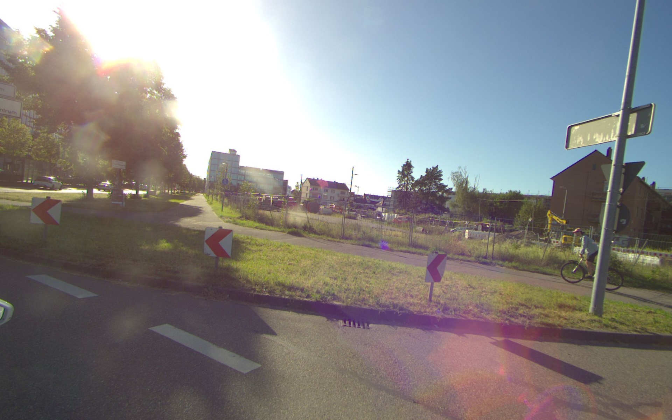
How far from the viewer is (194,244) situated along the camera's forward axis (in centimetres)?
1008

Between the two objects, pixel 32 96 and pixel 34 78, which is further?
pixel 32 96

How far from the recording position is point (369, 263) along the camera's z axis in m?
10.3

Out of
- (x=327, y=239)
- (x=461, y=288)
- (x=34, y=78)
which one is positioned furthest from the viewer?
(x=34, y=78)

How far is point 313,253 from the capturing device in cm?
1145

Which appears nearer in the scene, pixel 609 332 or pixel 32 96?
pixel 609 332

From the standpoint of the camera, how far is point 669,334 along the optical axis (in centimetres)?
636

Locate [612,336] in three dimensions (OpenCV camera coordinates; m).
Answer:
(4.62, 1.89, 5.80)

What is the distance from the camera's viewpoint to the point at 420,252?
1562cm

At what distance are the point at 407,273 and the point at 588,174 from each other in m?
50.4

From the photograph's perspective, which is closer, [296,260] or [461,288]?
[461,288]

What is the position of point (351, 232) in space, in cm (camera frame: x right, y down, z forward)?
(79, 70, 1943)

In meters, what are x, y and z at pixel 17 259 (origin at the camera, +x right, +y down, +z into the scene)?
(-5.90, 0.71, 6.37)

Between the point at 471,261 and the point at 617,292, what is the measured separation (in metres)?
4.83

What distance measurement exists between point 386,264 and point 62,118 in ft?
71.4

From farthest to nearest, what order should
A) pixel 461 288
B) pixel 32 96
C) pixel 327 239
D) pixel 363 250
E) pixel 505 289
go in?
pixel 32 96 → pixel 327 239 → pixel 363 250 → pixel 505 289 → pixel 461 288

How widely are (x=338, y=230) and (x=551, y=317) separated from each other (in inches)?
510

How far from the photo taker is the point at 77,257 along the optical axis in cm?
640

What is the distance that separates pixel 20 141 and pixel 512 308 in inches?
1993

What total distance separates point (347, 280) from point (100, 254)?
4965 mm

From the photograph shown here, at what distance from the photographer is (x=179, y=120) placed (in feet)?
81.8

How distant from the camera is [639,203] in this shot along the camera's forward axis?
149 feet

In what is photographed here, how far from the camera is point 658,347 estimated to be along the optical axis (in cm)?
592
